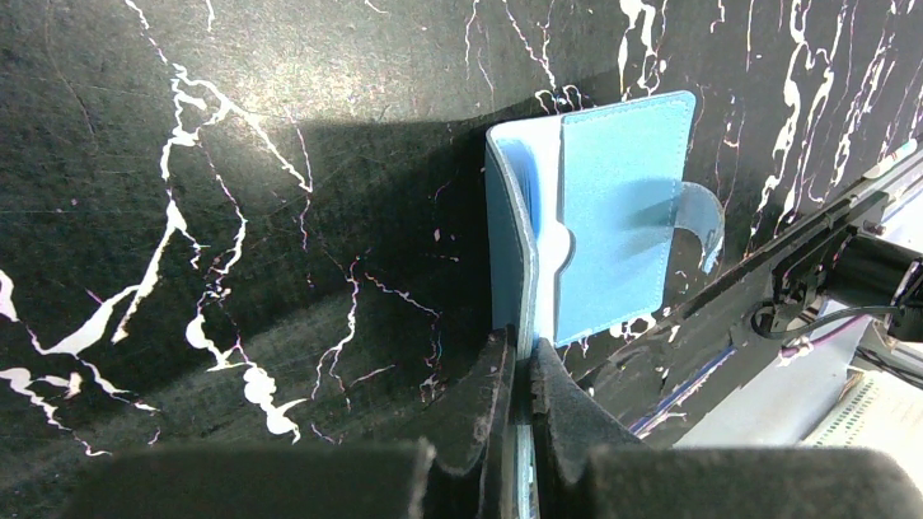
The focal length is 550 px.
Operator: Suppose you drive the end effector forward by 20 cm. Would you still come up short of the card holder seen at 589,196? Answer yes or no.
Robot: no
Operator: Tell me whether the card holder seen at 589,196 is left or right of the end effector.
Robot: right
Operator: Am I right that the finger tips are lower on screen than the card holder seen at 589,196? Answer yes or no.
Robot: yes
